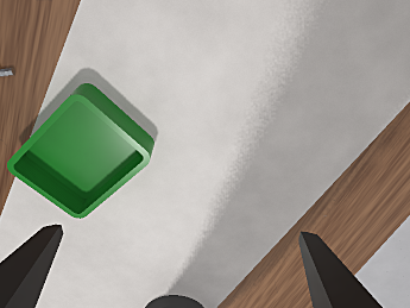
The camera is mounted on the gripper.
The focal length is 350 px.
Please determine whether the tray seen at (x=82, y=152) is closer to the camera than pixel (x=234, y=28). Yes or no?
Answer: no
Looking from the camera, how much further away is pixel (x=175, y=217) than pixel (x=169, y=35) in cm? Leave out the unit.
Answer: 10.2
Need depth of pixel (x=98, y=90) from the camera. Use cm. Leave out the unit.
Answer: 32.7
